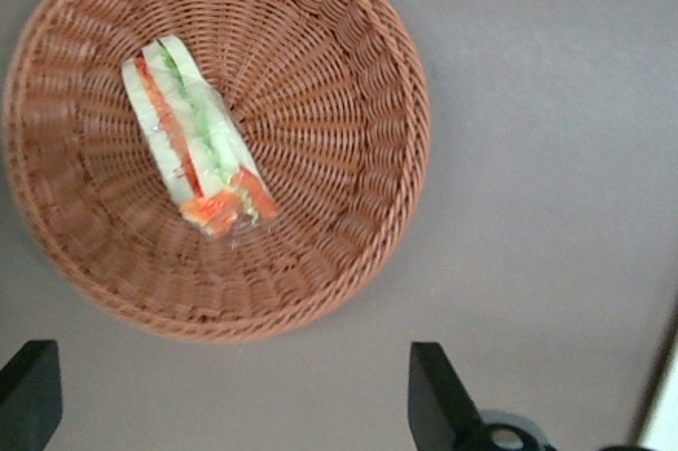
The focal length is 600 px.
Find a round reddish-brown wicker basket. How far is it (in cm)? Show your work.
Location: (308, 54)
Edge pixels: (3, 128), (428, 128)
Size in pixels = 428 - 3 = 425 px
Physical size ~ 29.0 cm
Distance from the camera = focal length * physical size / size in pixels = 600 * 29.0 / 425 = 40.9 cm
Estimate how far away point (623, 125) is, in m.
0.456
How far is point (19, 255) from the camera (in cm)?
47.6
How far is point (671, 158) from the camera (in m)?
0.458
